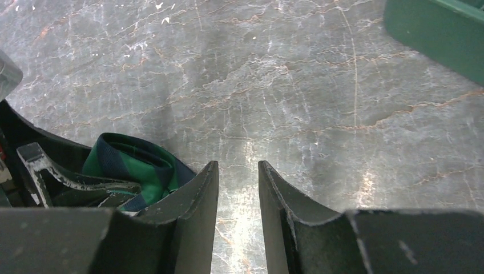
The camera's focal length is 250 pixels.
From the wrist camera view, how far is the dark green-and-navy plaid fabric necktie from the fingertips?
(1) 5.5 in
(2) 15.8 in
(3) 9.3 in
Answer: 1
